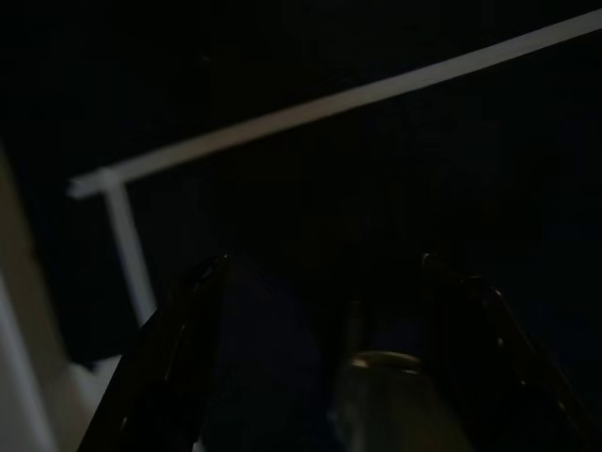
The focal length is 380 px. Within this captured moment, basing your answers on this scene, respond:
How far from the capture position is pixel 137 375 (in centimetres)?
6.5

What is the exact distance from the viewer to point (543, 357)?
0.067 m

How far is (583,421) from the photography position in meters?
0.060

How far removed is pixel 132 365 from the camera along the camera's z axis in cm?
6.6

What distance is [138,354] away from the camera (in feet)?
0.223
